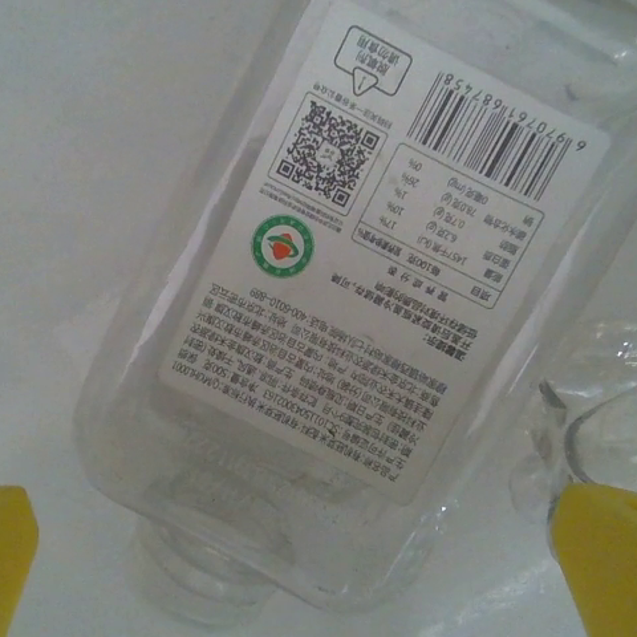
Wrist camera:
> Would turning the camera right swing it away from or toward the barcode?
toward
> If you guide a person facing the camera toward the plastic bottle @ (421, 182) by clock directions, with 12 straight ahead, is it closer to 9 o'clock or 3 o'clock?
9 o'clock
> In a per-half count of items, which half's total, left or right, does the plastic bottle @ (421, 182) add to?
right
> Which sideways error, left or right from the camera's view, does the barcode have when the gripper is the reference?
right
